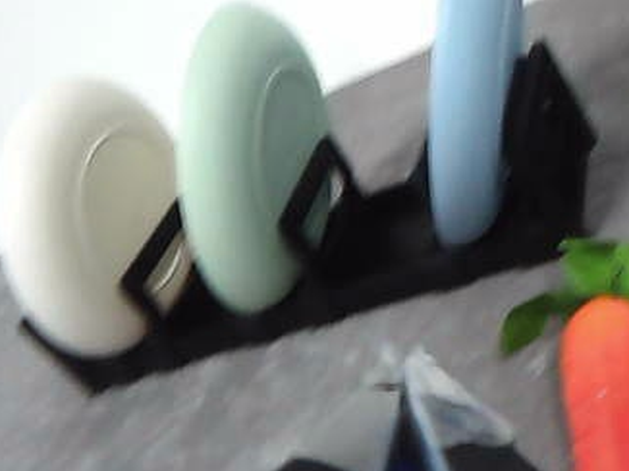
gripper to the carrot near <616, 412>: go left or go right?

right

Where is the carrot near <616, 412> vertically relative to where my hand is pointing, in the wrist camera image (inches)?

4.9 down

